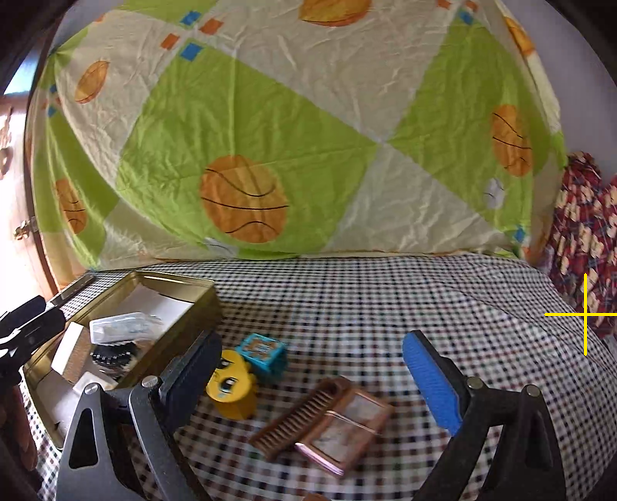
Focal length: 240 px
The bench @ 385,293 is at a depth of 33.2 cm.
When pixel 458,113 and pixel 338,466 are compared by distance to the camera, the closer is pixel 338,466.
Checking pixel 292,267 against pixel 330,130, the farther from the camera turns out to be pixel 292,267.
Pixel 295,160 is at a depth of 34.8 cm.
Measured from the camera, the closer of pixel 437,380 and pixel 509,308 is pixel 437,380.
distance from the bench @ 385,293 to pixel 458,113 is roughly 35.0 cm
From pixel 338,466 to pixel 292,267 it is 34.3 cm.
